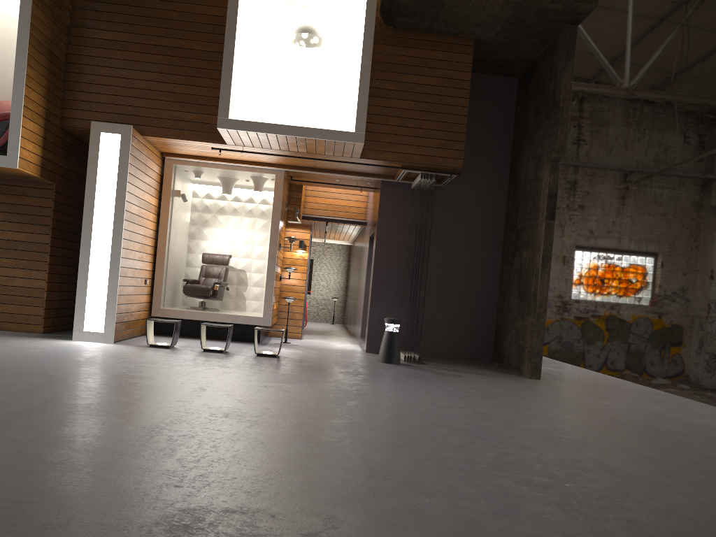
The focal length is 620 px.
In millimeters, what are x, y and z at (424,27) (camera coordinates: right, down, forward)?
(991, -4076, 9285)

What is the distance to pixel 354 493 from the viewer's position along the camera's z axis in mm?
3106

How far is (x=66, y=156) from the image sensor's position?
9.40 metres

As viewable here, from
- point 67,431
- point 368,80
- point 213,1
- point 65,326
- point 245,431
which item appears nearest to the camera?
point 67,431

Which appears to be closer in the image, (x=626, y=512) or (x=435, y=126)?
(x=626, y=512)

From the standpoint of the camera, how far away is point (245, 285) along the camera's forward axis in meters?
12.2

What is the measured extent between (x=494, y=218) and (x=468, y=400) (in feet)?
17.3

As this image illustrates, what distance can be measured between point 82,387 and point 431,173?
6.26 m

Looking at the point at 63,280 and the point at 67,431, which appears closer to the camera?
the point at 67,431

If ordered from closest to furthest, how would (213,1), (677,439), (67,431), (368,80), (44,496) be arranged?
(44,496) → (67,431) → (677,439) → (368,80) → (213,1)

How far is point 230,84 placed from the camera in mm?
8348

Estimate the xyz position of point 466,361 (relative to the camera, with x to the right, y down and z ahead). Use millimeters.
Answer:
(1909, 1090, 10945)

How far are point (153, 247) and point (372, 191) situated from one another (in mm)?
4348

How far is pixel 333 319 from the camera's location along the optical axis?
1948 centimetres

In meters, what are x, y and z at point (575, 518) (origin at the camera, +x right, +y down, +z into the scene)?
(1.07, 1.07, 3.04)

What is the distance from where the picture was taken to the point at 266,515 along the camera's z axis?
2705mm

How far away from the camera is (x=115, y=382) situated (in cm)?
567

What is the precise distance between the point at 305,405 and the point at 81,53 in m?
6.93

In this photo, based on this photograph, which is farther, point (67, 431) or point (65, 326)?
point (65, 326)

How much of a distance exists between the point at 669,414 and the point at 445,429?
332cm

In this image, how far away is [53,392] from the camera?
495cm

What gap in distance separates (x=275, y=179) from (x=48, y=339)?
14.3 feet

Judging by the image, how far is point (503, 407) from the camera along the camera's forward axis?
6.19m
